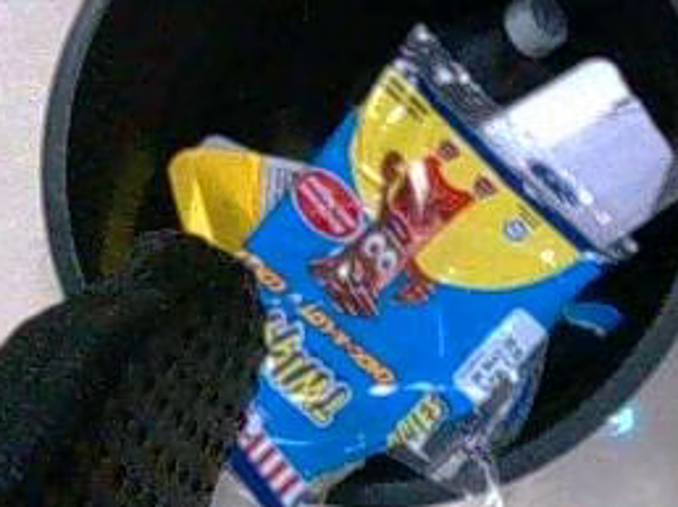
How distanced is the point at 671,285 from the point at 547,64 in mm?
183

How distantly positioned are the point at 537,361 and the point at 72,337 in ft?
0.983

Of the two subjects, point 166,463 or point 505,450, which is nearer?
point 166,463

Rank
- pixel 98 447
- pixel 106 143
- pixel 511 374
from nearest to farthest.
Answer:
pixel 98 447, pixel 511 374, pixel 106 143

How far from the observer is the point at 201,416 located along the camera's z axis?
9.3cm

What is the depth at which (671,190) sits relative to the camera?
0.385 meters

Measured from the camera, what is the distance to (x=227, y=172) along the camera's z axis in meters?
0.492

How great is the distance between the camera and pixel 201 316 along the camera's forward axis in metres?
0.093

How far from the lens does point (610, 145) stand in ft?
1.231

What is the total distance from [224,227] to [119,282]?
1.285 ft

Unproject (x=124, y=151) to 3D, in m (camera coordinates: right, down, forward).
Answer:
(-0.087, -0.044, 0.463)

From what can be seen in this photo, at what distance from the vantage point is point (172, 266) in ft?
0.311

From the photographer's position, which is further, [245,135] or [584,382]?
[245,135]

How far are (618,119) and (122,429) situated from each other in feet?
1.061

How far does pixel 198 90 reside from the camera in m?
0.489

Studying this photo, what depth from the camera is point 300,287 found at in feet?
1.280

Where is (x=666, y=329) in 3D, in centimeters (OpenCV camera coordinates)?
(11.6, 2.7, 36.3)

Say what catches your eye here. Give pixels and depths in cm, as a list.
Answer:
- white-capped bottle (534, 24): 49.7 cm
